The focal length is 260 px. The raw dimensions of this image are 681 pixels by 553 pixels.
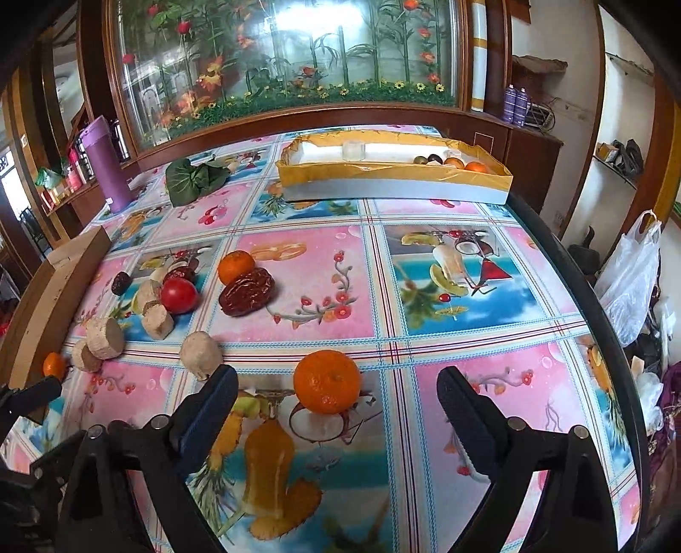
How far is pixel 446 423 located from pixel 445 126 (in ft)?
4.450

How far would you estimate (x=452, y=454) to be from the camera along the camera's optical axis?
0.113m

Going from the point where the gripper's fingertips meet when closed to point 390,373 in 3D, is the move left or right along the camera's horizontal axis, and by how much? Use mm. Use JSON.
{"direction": "right", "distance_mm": 32}

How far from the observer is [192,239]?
0.267 metres

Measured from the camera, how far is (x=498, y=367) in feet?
0.475

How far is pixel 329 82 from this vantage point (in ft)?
3.106

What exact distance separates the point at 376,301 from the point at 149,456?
0.553 feet

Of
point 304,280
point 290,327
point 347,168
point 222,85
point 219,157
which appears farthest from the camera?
point 222,85

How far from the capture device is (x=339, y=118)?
3.323ft

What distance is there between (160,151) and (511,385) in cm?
160.5

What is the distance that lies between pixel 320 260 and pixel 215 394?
0.513 feet

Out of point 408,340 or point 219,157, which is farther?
point 219,157

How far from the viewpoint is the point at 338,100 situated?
3.247 feet

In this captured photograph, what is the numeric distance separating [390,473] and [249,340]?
0.126 m

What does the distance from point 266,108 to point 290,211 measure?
3.670ft

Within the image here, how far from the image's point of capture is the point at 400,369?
0.153 m

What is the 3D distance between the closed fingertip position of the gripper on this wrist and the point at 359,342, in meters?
0.042

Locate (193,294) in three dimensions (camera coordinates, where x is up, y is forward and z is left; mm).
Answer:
(-1, 189, 115)

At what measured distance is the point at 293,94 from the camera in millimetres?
974

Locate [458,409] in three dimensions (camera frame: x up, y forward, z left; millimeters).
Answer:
(-42, 82, -45)

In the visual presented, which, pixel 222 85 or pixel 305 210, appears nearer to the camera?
pixel 305 210

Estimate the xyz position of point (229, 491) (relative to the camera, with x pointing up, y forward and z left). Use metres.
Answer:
(-0.110, 0.105, 0.059)

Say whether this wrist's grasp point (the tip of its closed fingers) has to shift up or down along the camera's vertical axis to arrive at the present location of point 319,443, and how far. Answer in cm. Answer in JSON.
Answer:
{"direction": "down", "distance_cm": 4.6}

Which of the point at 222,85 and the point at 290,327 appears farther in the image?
the point at 222,85

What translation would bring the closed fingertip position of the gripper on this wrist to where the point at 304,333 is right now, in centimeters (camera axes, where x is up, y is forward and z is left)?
(0.9, 4.7, 2.3)

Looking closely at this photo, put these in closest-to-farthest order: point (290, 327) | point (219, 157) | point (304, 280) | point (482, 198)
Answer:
point (290, 327) < point (304, 280) < point (482, 198) < point (219, 157)

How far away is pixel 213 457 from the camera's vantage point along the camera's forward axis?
0.119 m
